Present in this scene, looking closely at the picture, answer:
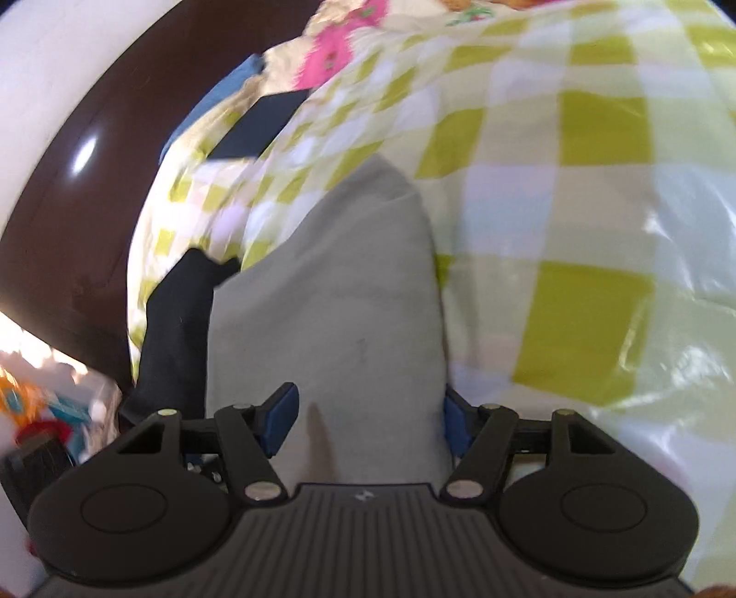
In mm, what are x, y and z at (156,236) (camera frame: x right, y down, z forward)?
(-445, -153, 630)

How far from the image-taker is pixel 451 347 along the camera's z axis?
15.4 centimetres

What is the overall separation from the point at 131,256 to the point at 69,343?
1.106 ft

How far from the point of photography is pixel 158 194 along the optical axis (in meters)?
0.628

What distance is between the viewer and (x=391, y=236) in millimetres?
171

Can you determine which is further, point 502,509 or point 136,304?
point 136,304

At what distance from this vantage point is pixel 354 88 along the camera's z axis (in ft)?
1.368

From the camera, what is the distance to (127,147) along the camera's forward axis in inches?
28.56

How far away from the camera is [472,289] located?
16.2cm

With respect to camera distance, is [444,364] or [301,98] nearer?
[444,364]

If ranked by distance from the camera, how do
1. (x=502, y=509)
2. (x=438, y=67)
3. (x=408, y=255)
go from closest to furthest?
(x=502, y=509), (x=408, y=255), (x=438, y=67)

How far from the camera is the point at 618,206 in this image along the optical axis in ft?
0.380

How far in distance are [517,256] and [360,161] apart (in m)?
0.195

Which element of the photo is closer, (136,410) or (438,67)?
(438,67)

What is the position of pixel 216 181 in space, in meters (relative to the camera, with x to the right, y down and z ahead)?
(-0.288, -0.247, 0.599)

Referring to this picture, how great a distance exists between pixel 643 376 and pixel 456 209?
136mm

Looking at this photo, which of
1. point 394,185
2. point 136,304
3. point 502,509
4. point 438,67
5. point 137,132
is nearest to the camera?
point 502,509

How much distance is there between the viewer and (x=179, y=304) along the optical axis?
369 millimetres

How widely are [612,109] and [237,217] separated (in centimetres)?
47.8

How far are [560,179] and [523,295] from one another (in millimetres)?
65

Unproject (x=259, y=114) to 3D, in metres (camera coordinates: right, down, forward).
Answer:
(-0.233, -0.436, 0.661)

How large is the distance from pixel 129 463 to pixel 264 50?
1.274 meters

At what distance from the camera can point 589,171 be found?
0.131 meters
